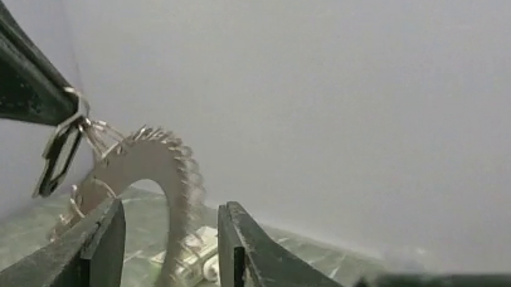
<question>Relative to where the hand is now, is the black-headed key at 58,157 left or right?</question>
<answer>left</answer>
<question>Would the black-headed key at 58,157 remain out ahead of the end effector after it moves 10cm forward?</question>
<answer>No.</answer>
